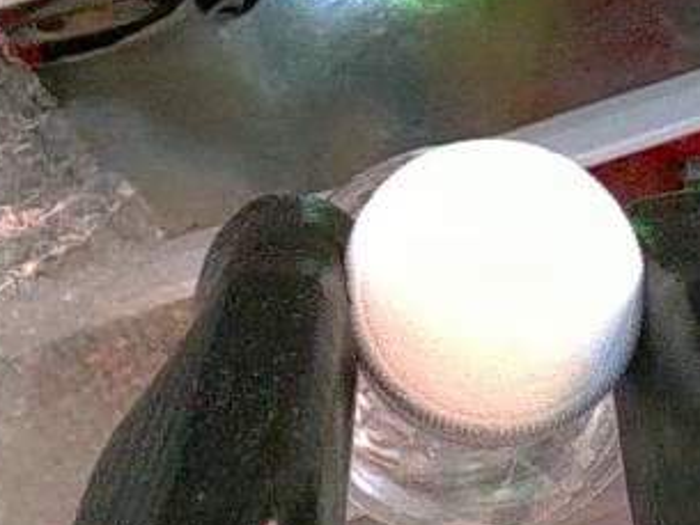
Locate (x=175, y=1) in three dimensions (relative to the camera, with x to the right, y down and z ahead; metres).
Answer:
(-0.108, -0.163, 0.575)

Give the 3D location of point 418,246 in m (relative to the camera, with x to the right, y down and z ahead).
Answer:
(0.006, -0.002, 0.083)

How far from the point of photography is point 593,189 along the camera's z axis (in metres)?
0.086

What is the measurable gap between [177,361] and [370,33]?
49.2cm

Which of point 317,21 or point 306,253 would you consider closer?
point 306,253

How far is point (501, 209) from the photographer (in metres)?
0.084

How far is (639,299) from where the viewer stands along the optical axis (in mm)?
82

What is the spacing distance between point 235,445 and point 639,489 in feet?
0.137

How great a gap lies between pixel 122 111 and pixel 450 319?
49.1 centimetres

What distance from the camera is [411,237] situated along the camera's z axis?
84 millimetres

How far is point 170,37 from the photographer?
0.590 meters

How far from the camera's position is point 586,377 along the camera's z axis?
80 mm

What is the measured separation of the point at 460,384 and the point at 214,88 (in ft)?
1.572

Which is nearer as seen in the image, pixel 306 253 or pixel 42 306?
pixel 306 253

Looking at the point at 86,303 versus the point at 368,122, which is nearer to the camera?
the point at 86,303

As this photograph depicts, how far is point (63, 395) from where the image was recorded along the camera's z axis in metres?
0.314

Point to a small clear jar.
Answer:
(483,448)

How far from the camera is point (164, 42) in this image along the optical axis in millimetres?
589
